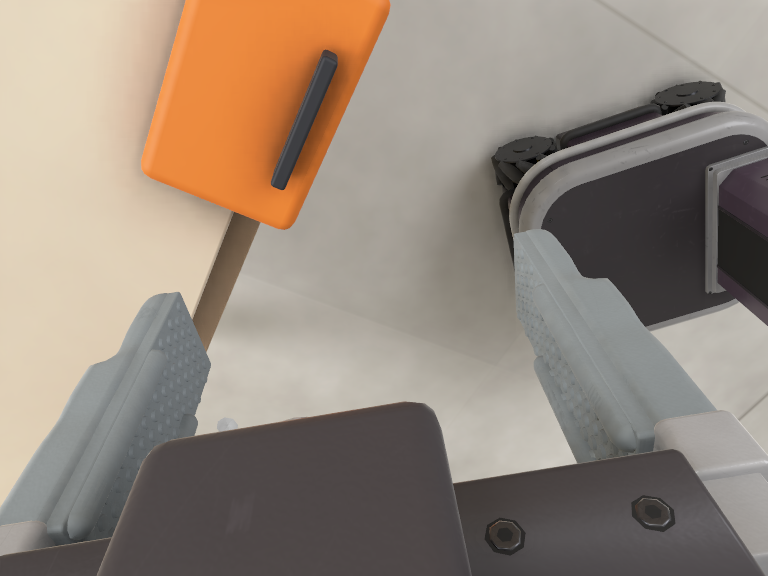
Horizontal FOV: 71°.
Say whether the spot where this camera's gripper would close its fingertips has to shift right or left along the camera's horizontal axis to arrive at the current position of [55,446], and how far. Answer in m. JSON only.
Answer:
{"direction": "left", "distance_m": 0.055}

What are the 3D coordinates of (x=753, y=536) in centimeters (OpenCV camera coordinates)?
(4.8, 3.2, 7.0)

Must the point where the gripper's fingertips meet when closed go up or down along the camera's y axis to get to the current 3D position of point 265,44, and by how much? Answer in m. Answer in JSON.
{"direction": "up", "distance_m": 0.123}

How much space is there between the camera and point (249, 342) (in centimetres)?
130.7

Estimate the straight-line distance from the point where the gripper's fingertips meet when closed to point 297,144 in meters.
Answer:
0.135

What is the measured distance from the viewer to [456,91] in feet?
3.378

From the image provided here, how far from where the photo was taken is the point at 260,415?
1.438m

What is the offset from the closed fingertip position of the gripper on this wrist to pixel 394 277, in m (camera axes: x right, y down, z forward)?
(0.033, -0.029, 1.082)

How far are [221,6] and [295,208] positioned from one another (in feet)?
0.351

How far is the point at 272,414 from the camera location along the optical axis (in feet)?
4.723

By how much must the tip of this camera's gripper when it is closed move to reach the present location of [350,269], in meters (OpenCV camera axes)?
(-0.068, -0.046, 1.062)

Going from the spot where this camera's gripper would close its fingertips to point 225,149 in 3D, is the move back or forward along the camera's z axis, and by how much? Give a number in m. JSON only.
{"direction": "forward", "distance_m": 0.129}

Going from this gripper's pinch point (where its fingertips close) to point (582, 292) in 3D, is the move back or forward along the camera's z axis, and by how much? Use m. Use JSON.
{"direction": "back", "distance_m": 0.039}

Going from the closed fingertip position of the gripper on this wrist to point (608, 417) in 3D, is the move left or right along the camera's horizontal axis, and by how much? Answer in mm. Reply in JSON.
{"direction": "right", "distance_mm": 47}

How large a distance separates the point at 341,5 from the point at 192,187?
0.407 feet

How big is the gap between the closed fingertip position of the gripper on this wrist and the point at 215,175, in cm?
17.3

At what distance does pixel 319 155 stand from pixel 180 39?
0.283 ft

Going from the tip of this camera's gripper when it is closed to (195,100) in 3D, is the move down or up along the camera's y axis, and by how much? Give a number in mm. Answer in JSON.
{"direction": "up", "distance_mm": 100}

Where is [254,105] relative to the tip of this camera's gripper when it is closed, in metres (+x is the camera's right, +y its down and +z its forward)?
(-0.058, -0.098, 0.118)

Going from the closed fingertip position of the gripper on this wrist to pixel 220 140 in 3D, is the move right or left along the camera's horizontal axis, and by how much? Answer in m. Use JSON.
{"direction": "left", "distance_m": 0.078}
